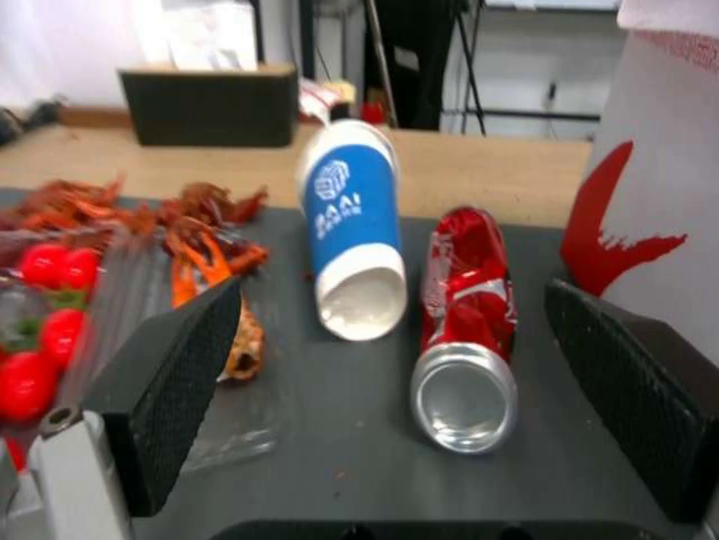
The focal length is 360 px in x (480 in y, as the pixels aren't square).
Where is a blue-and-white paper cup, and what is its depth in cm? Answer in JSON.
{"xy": [348, 171], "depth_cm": 27.5}
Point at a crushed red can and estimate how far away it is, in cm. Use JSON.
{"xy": [463, 379], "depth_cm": 18.5}
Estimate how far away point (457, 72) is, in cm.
224.4
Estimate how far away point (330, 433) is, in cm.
20.9
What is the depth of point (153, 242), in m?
0.328
